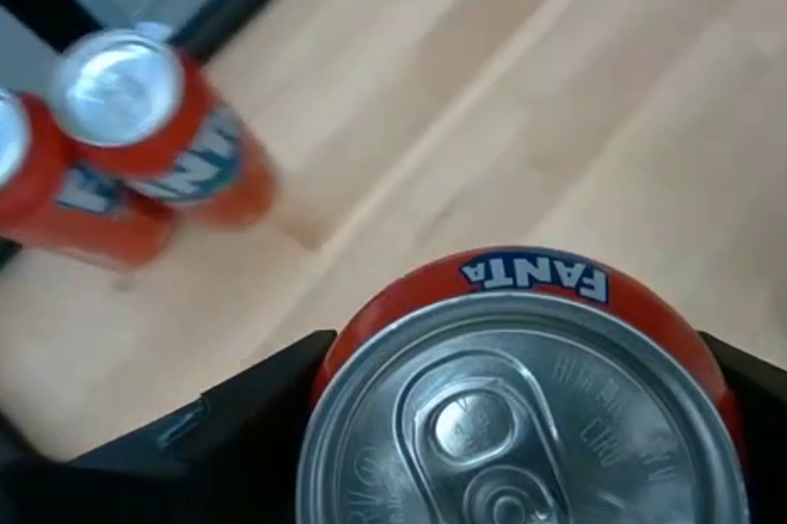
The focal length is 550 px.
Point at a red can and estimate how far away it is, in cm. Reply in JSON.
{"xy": [520, 444], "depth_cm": 6.7}
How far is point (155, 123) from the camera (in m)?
0.233
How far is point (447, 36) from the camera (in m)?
0.375
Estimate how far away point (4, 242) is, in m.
0.341
